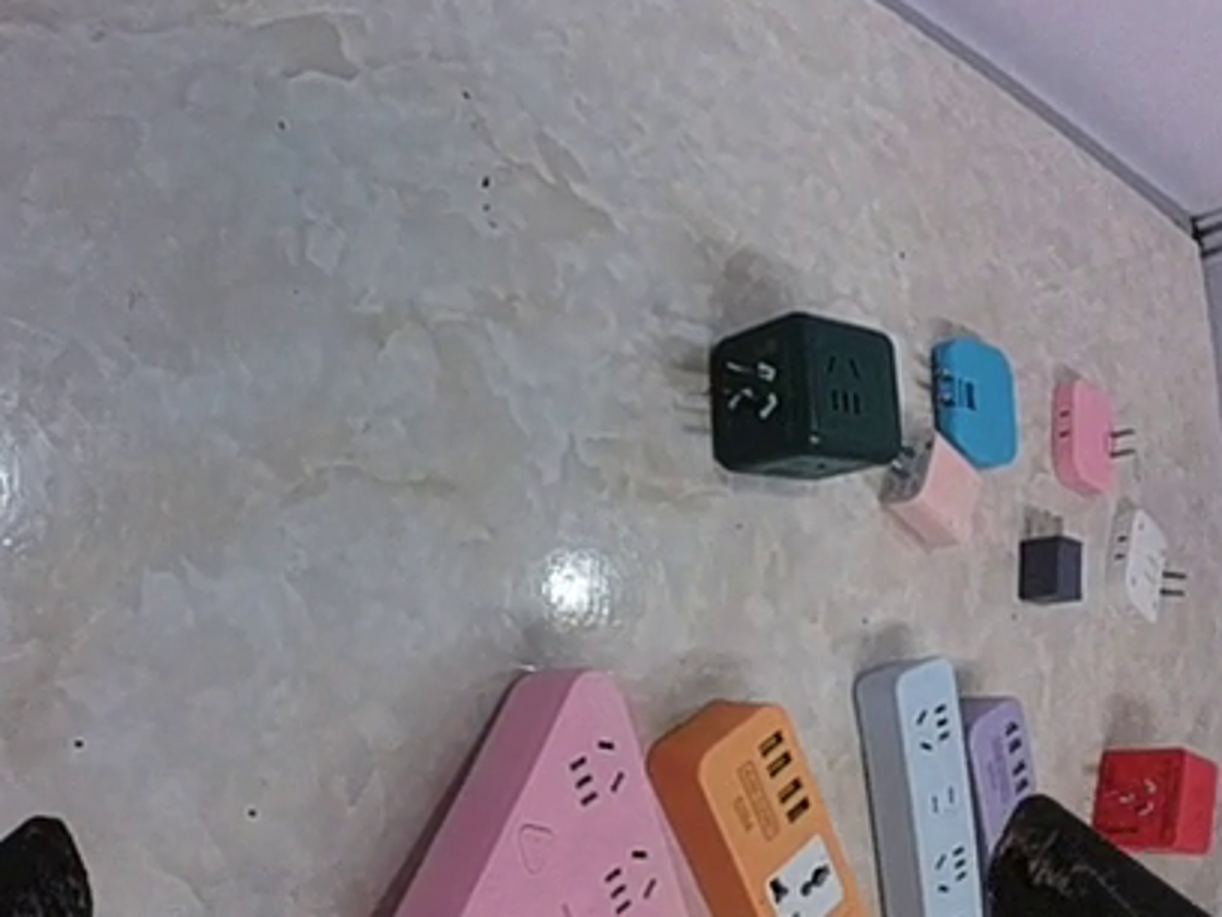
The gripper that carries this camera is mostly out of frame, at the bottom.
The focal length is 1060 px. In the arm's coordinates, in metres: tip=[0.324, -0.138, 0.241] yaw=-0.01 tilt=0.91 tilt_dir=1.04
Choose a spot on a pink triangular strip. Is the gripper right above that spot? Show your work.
Pink triangular strip: at (552, 897)
Spot straight below the gripper: (111, 733)
Gap right in the picture ≈ 0.129 m
Gap up in the picture ≈ -0.052 m
Picture right, in the arm's axes = (cos(yaw), sin(yaw)) = (cos(-0.01), sin(-0.01)) = (1.000, -0.010)
Picture up, in the arm's axes = (-sin(yaw), cos(yaw)) = (0.010, 1.000)
Move = gap right * picture right + gap up * picture up = 0.129 * (1.000, -0.010) + (-0.052) * (0.010, 1.000) = (0.128, -0.053) m
Goal = tip + move = (0.324, -0.138) + (0.128, -0.053) = (0.452, -0.191) m
Length of the move = sqrt(0.128^2 + (-0.053)^2) = 0.139 m
Lined up (within 0.02 m)? 0.139 >= 0.02, so no
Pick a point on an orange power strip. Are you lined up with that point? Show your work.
Orange power strip: at (768, 870)
Spot straight below the gripper: (111, 733)
Gap right in the picture ≈ 0.230 m
Gap up in the picture ≈ -0.059 m
Picture right, in the arm's axes = (cos(yaw), sin(yaw)) = (cos(-0.01), sin(-0.01)) = (1.000, -0.010)
Picture up, in the arm's axes = (-sin(yaw), cos(yaw)) = (0.010, 1.000)
Move = gap right * picture right + gap up * picture up = 0.230 * (1.000, -0.010) + (-0.059) * (0.010, 1.000) = (0.229, -0.061) m
Goal = tip + move = (0.324, -0.138) + (0.229, -0.061) = (0.553, -0.199) m
Length of the move = sqrt(0.229^2 + (-0.061)^2) = 0.237 m
Lined up (within 0.02 m)? 0.237 >= 0.02, so no
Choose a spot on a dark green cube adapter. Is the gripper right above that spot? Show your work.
Dark green cube adapter: at (807, 394)
Spot straight below the gripper: (111, 733)
Gap right in the picture ≈ 0.234 m
Gap up in the picture ≈ 0.120 m
Picture right, in the arm's axes = (cos(yaw), sin(yaw)) = (cos(-0.01), sin(-0.01)) = (1.000, -0.010)
Picture up, in the arm's axes = (-sin(yaw), cos(yaw)) = (0.010, 1.000)
Move = gap right * picture right + gap up * picture up = 0.234 * (1.000, -0.010) + 0.120 * (0.010, 1.000) = (0.235, 0.118) m
Goal = tip + move = (0.324, -0.138) + (0.235, 0.118) = (0.559, -0.020) m
Length of the move = sqrt(0.235^2 + 0.118^2) = 0.263 m
Lined up (within 0.02 m)? 0.263 >= 0.02, so no
